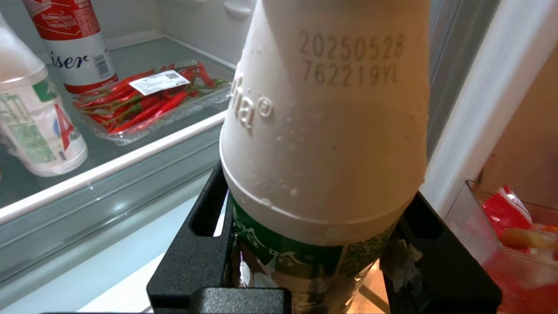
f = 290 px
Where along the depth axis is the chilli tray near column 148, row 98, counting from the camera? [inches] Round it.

13

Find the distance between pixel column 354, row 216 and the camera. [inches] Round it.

3

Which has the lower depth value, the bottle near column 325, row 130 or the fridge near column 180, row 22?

bottle

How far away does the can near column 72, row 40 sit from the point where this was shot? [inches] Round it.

14

